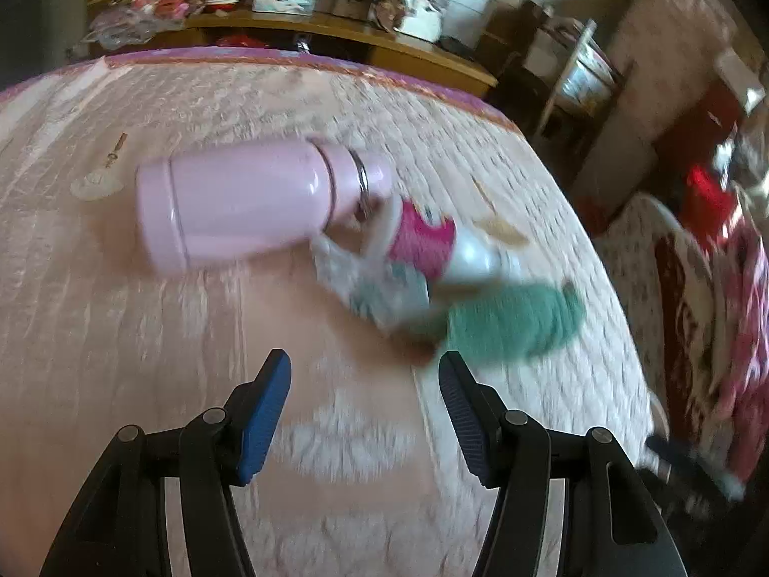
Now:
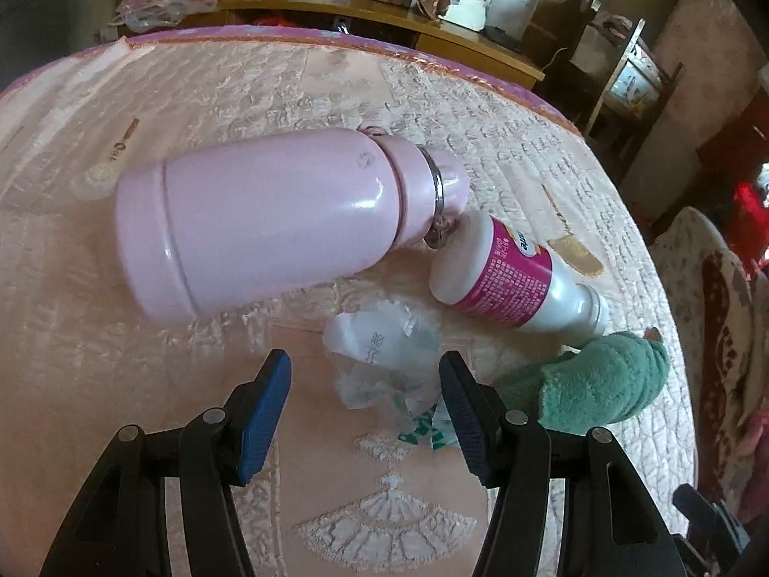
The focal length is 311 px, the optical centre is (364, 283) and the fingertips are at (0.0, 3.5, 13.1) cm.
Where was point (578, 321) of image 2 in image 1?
[490, 276]
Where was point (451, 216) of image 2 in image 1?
[373, 200]
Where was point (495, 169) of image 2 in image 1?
[427, 165]
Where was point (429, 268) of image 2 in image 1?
[360, 238]
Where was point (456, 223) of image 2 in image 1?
[376, 205]
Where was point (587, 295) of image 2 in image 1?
[497, 255]
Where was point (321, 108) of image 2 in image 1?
[279, 122]
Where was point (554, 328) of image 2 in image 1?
[469, 281]
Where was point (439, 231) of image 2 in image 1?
[364, 212]
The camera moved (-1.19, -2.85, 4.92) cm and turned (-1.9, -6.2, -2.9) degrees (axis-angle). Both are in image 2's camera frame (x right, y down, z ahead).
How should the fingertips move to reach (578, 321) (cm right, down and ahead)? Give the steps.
Match in image 1: (490, 276)
Lens distortion: too large to triangulate
Depth ≈ 14.1 cm
Right of the camera ≈ 11.8 cm
Down from the camera ≈ 2.1 cm
Offset = (right, down, depth) - fingertips = (11.8, 2.1, 14.1) - (0.0, 3.5, 13.1) = (11.8, -1.4, 1.0) cm
Between the fingers? no
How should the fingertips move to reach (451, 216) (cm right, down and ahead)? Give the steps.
Match in image 1: (373, 200)
Lens distortion: too large to triangulate
Depth ≈ 14.0 cm
Right of the camera ≈ 4.1 cm
Down from the camera ≈ -3.2 cm
Offset = (right, down, depth) - fingertips = (4.1, -3.2, 14.0) - (0.0, 3.5, 13.1) = (4.1, -6.7, 0.9) cm
Between the fingers? no
